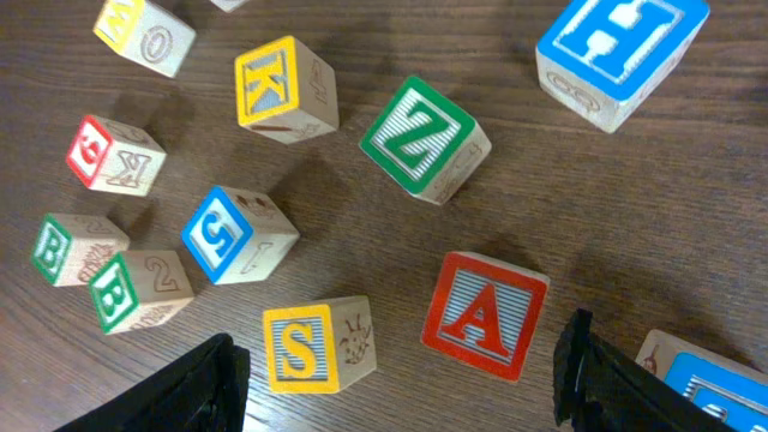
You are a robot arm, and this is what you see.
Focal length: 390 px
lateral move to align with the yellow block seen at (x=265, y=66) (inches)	2 left
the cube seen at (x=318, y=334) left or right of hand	left
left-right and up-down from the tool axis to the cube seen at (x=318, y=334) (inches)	1 left and 1 down
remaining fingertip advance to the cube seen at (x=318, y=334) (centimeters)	4
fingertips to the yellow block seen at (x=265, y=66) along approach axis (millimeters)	95
